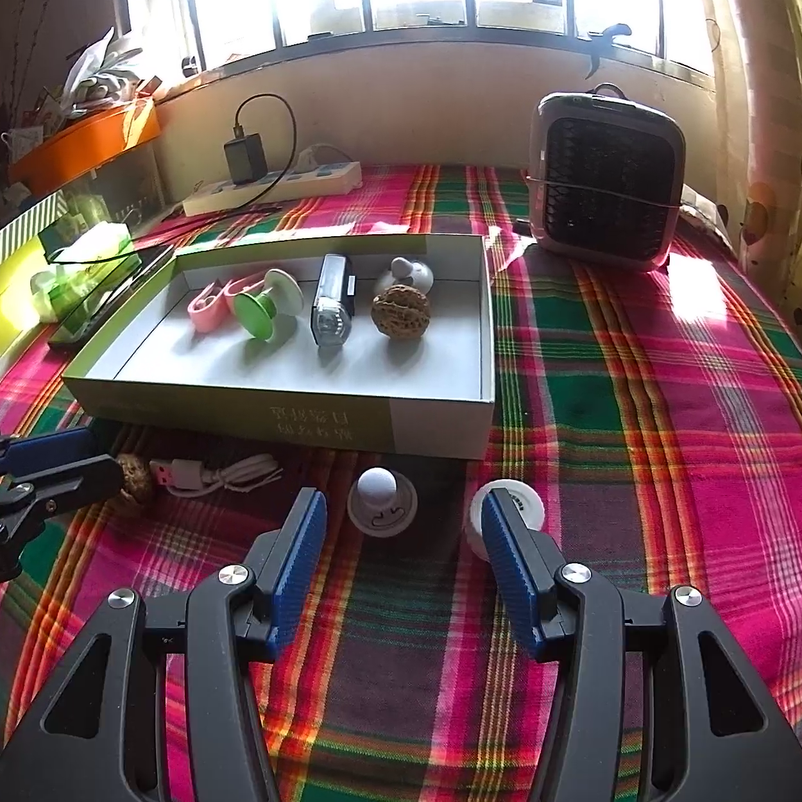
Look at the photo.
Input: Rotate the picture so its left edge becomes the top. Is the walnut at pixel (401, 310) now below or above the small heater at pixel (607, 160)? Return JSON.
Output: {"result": "above"}
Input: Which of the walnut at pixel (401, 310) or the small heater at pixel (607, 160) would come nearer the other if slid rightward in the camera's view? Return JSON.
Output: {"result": "the walnut"}
